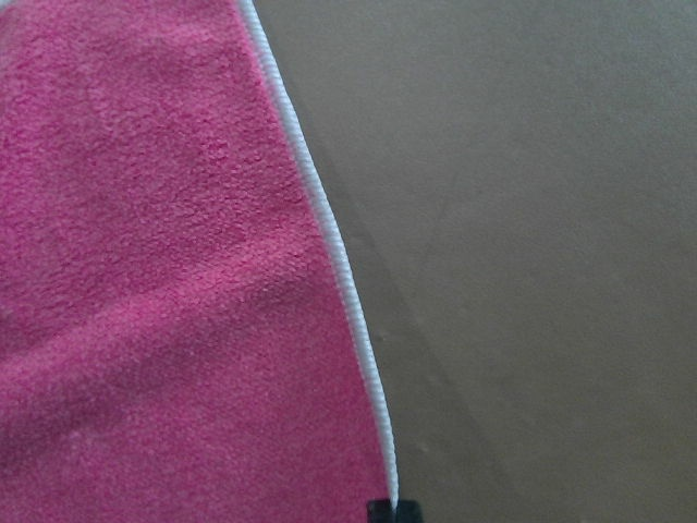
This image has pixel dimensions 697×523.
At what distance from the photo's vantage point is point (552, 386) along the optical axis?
17.0 centimetres

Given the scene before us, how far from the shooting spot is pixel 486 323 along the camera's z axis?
17.4 cm

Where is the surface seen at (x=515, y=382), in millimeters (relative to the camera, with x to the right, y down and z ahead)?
(57, 42, 172)

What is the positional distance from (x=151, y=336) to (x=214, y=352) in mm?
24

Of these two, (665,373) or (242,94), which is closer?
(665,373)

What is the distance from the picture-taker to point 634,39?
174 millimetres

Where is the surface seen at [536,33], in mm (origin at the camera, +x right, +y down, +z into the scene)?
(66, -80, 178)

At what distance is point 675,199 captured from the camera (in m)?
0.17

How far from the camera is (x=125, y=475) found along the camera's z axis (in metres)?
0.18

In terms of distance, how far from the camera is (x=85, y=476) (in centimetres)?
18.3

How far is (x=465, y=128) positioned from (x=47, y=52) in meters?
0.16

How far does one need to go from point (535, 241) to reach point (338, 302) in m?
0.07

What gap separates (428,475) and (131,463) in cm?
10.7

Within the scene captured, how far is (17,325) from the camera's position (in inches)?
7.46

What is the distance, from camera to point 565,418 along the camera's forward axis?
0.17m

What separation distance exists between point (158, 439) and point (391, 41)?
0.17 meters

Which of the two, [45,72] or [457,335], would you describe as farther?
[45,72]

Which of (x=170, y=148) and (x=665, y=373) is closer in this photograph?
(x=665, y=373)

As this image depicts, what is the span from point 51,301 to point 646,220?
215 millimetres

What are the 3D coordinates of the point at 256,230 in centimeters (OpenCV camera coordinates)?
(-3.4, -1.1, 18.4)

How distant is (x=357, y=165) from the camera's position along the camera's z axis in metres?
0.18
